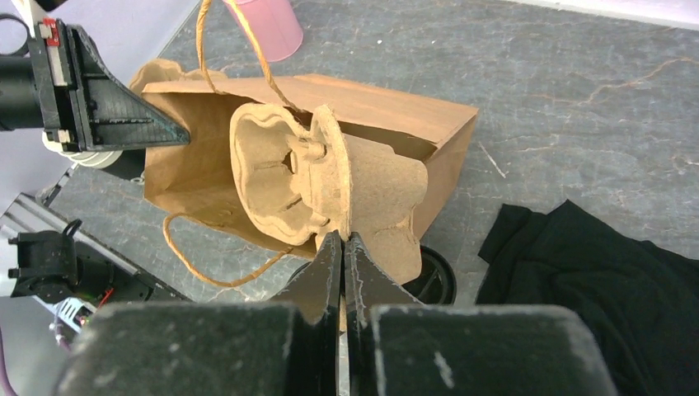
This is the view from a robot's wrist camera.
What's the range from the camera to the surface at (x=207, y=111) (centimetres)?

35.3 cm.

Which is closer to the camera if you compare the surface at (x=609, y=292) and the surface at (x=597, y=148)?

The surface at (x=609, y=292).

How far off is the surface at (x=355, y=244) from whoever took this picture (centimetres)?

12.4 cm.

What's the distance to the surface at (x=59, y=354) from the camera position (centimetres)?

56.7 cm.

